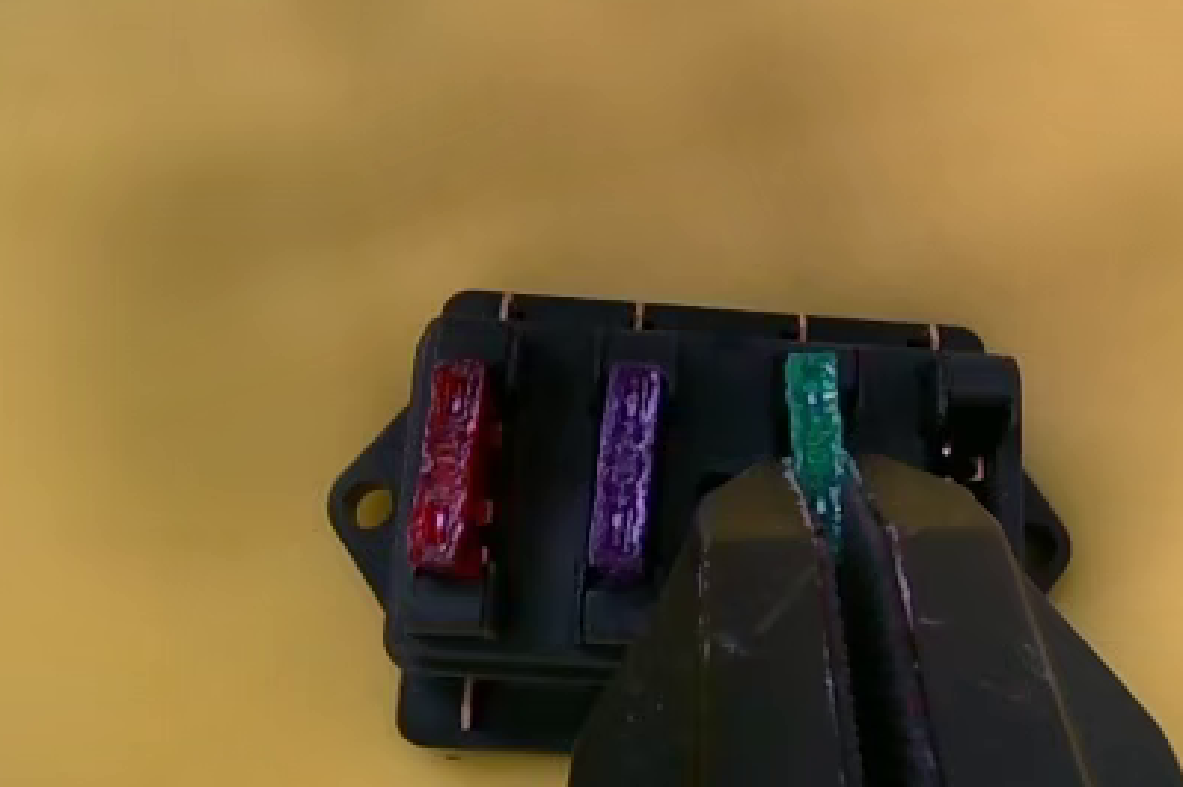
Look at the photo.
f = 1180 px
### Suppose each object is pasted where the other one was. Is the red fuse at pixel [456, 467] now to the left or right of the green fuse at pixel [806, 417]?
Right.

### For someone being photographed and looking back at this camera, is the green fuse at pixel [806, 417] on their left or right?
Left.

